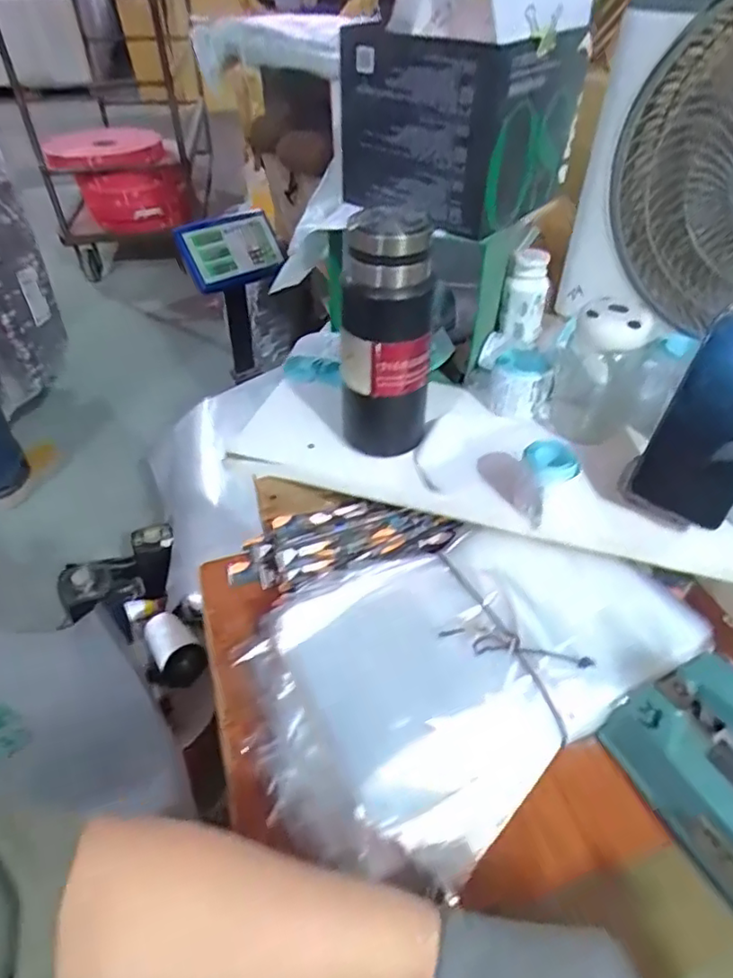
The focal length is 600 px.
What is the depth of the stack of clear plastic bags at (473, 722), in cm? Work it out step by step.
Endpoints: (318, 862), (619, 561)
Physical size ≈ 37.1 cm
Size in the image = √((619 - 318)² + (862 - 561)²) = 426 px
Distance from the camera = focal length × physical size / size in the image = 600 × 37.1 / 426 = 52.3 cm
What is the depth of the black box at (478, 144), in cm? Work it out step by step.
Endpoints: (341, 130), (571, 130)
Physical size ≈ 22.9 cm
Size in the image = 571 - 341 = 230 px
Distance from the camera = focal length × physical size / size in the image = 600 × 22.9 / 230 = 59.7 cm
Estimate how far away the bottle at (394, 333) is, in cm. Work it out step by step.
Endpoints: (387, 207), (387, 458)
Physical size ≈ 22.3 cm
Size in the image = 458 - 207 = 251 px
Distance from the camera = focal length × physical size / size in the image = 600 × 22.3 / 251 = 53.3 cm
